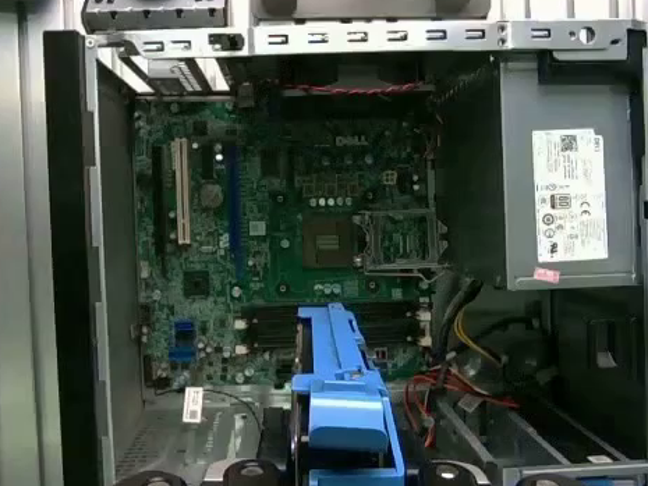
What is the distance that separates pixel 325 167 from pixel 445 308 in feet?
0.526

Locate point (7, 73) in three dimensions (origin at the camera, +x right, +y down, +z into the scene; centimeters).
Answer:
(-27.0, -14.5, 45.2)

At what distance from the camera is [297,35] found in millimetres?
297

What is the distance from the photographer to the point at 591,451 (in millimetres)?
361

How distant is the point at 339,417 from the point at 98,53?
26.2 centimetres

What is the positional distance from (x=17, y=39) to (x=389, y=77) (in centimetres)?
33.7

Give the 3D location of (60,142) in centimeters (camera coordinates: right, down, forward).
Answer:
(-14.4, -5.5, 29.2)

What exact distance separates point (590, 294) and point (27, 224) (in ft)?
1.513

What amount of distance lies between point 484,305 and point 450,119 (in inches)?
6.59

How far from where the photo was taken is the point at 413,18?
469 mm

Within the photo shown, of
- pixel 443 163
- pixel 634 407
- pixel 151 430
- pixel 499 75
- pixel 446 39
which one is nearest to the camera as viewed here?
pixel 446 39

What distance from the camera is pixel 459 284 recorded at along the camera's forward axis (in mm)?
487

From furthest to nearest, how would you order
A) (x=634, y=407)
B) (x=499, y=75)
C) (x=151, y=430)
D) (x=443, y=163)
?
(x=443, y=163), (x=151, y=430), (x=634, y=407), (x=499, y=75)

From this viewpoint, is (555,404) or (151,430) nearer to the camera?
(151,430)

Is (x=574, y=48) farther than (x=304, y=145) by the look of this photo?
No

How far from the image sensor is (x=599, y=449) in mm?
365

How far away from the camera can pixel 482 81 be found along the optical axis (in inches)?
13.71

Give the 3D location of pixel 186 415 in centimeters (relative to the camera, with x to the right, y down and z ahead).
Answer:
(-10.1, 12.6, 40.3)

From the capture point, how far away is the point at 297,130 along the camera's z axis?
17.99 inches

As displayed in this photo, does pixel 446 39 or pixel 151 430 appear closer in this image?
pixel 446 39

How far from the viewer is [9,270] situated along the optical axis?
1.522ft

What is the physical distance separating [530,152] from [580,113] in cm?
3.8

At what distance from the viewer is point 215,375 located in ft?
1.519
